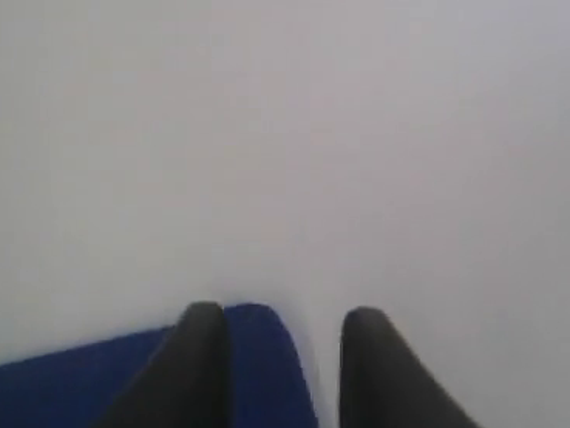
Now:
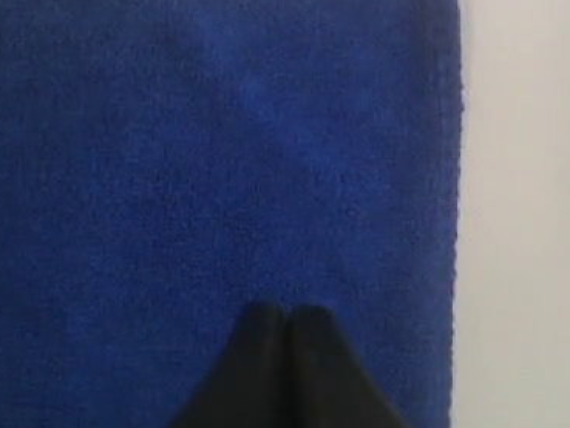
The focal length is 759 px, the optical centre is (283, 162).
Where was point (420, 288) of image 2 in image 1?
out of view
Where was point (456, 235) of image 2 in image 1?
out of view
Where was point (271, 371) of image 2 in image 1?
on the gripper
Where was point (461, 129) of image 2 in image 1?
out of view
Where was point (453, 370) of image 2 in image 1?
out of view
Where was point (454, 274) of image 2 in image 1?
out of view
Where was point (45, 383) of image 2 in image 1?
out of view
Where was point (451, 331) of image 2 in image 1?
out of view
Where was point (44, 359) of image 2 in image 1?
out of view
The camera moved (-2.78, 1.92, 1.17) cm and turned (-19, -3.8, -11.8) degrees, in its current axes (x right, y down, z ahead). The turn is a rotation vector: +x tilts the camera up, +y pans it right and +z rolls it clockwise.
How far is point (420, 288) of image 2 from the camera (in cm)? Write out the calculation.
In image 1: out of view, so can't triangulate
Estimated depth ≈ 17.9 cm
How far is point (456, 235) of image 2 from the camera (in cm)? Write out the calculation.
In image 1: out of view, so can't triangulate
Estimated depth ≈ 18.0 cm
